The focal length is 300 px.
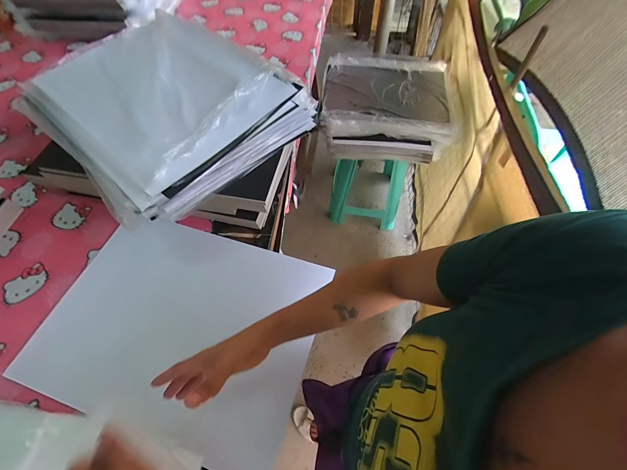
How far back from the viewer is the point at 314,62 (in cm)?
111.6

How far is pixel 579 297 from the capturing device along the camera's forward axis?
19.9 cm

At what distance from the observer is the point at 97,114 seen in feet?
2.110

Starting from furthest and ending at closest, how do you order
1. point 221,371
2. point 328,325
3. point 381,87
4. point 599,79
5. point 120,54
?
point 381,87 → point 120,54 → point 599,79 → point 328,325 → point 221,371

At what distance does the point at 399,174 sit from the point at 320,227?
0.552 meters

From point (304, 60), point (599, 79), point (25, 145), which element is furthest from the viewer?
point (304, 60)

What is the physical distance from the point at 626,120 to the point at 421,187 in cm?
114.3

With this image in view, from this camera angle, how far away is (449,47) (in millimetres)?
1816

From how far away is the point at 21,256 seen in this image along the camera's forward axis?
2.210ft

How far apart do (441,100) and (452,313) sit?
48.40 inches

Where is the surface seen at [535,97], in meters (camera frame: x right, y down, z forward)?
(0.608, -0.376, 0.811)

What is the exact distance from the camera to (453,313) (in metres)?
0.273

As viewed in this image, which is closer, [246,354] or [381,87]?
[246,354]

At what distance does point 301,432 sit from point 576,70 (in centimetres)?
149.5

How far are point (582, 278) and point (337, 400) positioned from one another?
0.461 metres

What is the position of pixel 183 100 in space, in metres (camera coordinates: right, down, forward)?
(-0.291, -0.302, 0.664)

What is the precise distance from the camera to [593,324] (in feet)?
0.603

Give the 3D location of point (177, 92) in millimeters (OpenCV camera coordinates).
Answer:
(-311, -328, 680)

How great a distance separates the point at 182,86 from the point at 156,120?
11.6cm

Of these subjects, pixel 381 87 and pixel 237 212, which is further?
pixel 381 87

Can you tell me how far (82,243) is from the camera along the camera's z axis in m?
0.688

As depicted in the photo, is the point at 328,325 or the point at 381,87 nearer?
the point at 328,325

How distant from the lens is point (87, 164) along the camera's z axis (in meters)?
0.598
